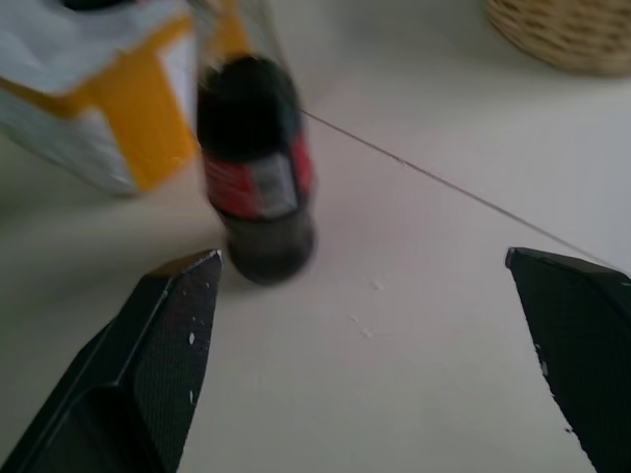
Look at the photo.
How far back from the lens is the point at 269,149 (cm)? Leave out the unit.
16.0
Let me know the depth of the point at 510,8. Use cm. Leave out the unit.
30.8
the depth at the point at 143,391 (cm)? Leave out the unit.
5.9
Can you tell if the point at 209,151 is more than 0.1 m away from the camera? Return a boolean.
True
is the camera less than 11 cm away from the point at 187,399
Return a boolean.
True
